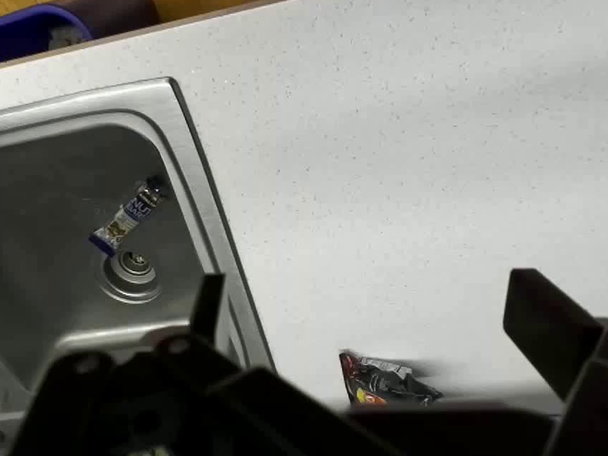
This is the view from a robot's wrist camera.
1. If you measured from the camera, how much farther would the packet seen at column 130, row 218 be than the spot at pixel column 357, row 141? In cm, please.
19.8 centimeters.
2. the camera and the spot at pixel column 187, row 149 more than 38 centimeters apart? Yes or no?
Yes.
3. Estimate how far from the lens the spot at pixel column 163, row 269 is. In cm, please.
80.9 centimeters.
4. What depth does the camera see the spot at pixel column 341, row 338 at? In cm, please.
70.1 centimeters.
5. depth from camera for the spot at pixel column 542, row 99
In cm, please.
51.9 centimeters.
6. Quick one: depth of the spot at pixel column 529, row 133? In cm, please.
53.8 centimeters.
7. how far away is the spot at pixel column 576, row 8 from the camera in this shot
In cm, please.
47.4 centimeters.
